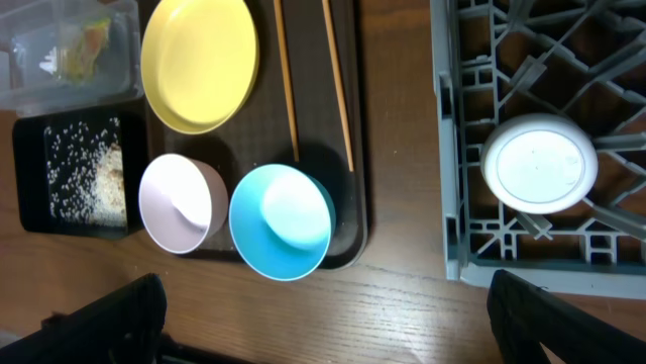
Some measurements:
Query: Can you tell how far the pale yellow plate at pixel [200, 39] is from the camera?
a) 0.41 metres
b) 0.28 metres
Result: a) 0.41 metres
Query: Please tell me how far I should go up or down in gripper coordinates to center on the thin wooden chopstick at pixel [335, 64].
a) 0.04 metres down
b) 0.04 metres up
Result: b) 0.04 metres up
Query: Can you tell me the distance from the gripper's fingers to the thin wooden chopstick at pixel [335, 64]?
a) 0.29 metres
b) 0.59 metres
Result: a) 0.29 metres
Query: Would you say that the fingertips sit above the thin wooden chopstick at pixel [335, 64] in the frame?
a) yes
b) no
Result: b) no
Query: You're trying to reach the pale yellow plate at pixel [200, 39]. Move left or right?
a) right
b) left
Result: b) left
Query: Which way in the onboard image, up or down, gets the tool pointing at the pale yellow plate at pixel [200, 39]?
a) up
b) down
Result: a) up
